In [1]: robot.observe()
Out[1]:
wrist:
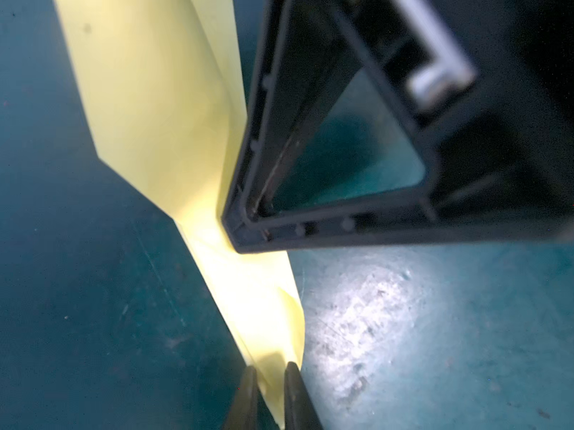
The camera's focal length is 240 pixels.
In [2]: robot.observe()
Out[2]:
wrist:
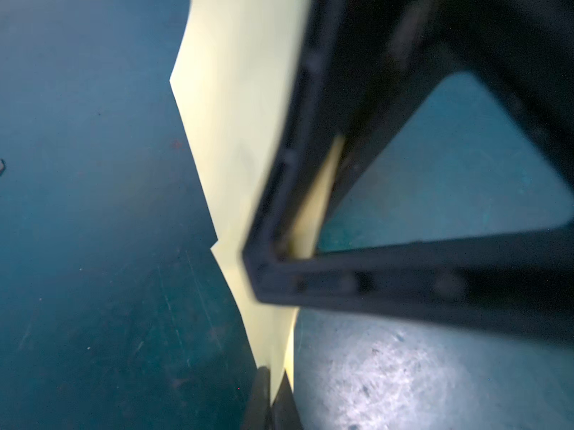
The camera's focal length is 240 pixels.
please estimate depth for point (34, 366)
10.0 centimeters.

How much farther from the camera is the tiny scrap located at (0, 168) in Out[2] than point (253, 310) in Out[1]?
3.2 centimeters.

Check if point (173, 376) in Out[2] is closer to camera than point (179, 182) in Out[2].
Yes.

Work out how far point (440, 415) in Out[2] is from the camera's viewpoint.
9.9 centimeters.

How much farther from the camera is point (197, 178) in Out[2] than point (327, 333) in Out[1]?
2.7 centimeters.

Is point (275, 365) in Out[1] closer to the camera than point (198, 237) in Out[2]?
Yes.

